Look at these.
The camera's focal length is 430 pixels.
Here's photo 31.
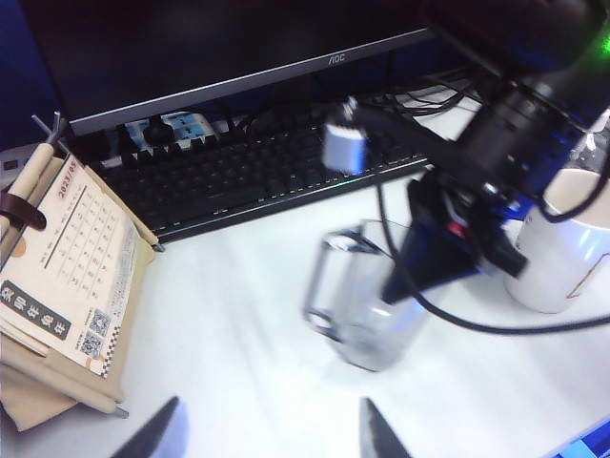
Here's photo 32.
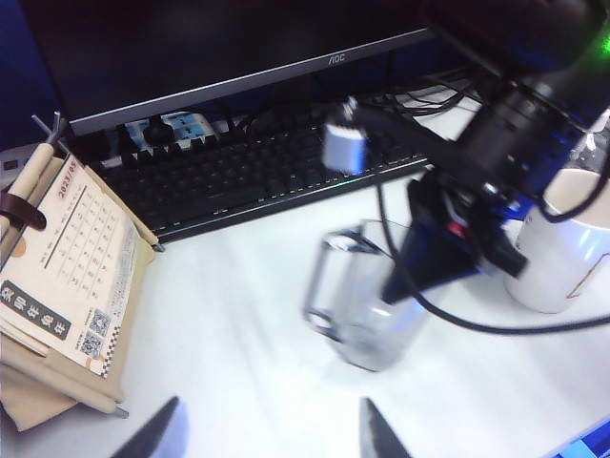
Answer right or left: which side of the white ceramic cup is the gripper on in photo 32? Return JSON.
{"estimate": "left"}
